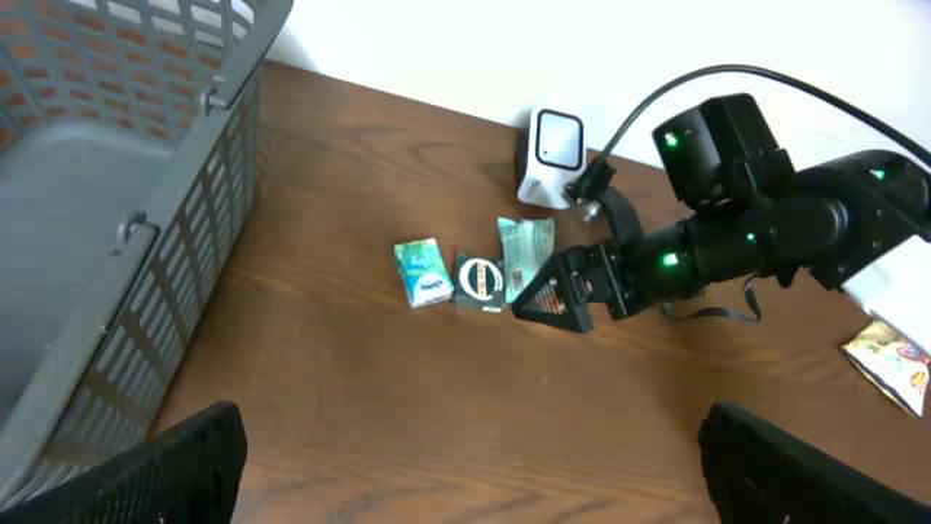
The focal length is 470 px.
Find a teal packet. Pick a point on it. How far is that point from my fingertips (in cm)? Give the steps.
Where the fingertips would meet: pixel (463, 430), depth ≈ 9.5 cm
Teal packet: pixel (418, 261), depth ≈ 55.7 cm
Ahead = object depth - fingertip depth = 55.7 - 9.5 = 46.2 cm
Right of the fingertips ≈ -5.8 cm
Down from the fingertips ≈ -3.6 cm
Straight-line distance = sqrt(ahead^2 + right^2 + down^2) = sqrt(46.2^2 + (-5.8)^2 + (-3.6)^2) = 46.7 cm
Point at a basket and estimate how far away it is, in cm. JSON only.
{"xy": [131, 73], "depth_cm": 47.2}
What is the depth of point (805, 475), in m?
0.066
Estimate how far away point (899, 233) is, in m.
0.251
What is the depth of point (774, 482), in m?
0.070
